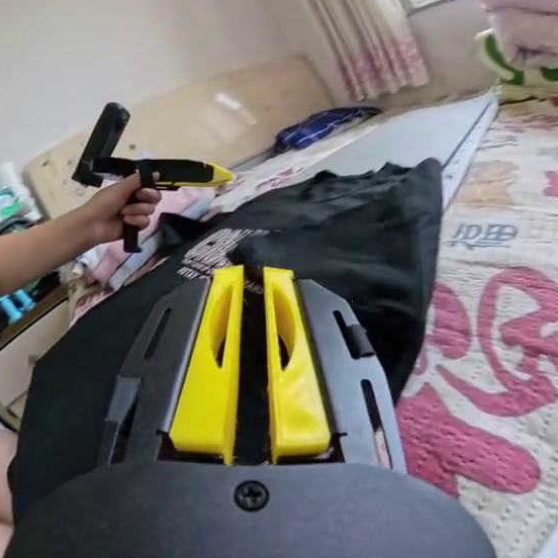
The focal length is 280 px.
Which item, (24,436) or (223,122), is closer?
(24,436)

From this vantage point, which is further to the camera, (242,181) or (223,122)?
(223,122)

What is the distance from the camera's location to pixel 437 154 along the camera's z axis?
537 mm

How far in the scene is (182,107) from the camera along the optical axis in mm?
1535

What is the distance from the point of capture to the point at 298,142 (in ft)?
4.960

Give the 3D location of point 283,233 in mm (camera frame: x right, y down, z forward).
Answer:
(7, -73, 448)

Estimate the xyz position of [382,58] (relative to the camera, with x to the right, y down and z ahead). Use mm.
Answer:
(679, -1375, 1414)

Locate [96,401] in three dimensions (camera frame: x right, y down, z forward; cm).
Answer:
(-22.0, 15.1, 28.4)

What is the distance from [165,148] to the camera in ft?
4.900

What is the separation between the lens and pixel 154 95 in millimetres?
1454

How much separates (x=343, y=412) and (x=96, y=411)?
0.327m

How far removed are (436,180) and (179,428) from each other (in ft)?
1.537

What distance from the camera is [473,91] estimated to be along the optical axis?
123.9cm

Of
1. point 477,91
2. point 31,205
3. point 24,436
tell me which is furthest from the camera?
point 477,91

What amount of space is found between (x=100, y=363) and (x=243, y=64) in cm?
218.5

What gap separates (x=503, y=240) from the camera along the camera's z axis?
0.848ft

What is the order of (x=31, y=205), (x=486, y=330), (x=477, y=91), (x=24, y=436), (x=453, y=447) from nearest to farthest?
(x=453, y=447)
(x=486, y=330)
(x=24, y=436)
(x=31, y=205)
(x=477, y=91)

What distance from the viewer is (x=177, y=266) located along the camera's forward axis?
0.560 m

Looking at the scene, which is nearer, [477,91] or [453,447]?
[453,447]

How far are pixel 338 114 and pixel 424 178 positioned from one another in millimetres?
1611

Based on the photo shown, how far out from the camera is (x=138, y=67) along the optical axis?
4.499 ft

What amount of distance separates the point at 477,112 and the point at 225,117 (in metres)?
1.473

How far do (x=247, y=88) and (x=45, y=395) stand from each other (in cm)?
208.6
